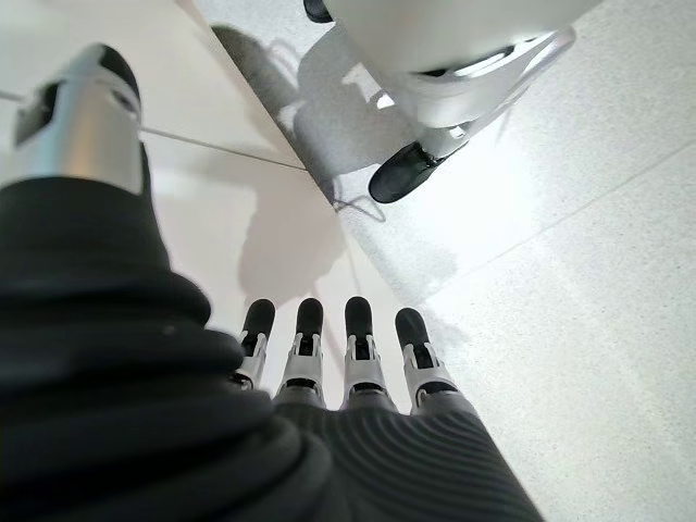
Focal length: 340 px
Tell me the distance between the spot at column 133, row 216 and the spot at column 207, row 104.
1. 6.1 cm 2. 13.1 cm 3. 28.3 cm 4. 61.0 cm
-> 3
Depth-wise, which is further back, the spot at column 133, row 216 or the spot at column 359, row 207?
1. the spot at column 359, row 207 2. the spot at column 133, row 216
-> 1
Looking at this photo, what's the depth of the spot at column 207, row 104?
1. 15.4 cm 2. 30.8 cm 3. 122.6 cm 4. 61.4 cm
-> 2
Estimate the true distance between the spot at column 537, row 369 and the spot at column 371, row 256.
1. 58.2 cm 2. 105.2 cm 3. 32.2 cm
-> 3
